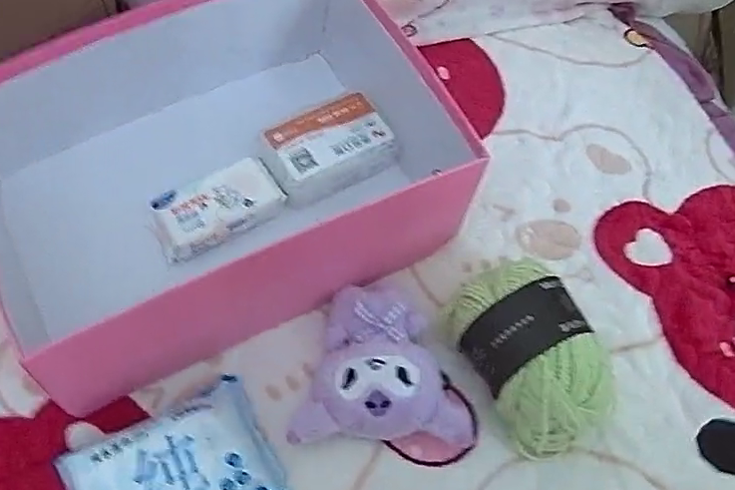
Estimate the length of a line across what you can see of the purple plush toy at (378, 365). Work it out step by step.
Physical size: about 9.5 cm
Edges: (378, 287), (379, 440)
Apparent size = sqrt((379 - 378)^2 + (440 - 287)^2) = 153 px
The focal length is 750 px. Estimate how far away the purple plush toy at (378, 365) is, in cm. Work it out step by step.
Depth = focal length * physical size / apparent size = 750 * 9.5 / 153 = 46.6 cm
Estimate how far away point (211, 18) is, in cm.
47.6
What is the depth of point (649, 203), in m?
0.550
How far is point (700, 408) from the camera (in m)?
0.488
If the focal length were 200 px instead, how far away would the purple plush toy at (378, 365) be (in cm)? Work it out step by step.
Depth = focal length * physical size / apparent size = 200 * 9.5 / 153 = 12.4 cm
